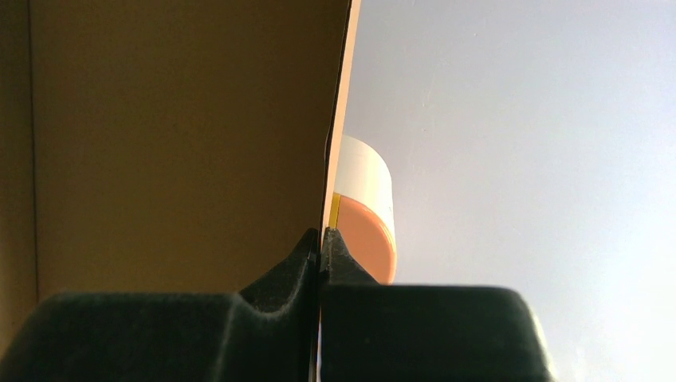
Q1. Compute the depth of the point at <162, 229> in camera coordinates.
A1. 8.0 inches

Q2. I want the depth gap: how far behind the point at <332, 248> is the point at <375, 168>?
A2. 14.3 inches

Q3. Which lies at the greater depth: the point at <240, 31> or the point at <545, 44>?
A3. the point at <545, 44>

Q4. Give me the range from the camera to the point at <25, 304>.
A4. 8.4 inches

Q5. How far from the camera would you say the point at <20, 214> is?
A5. 8.0 inches

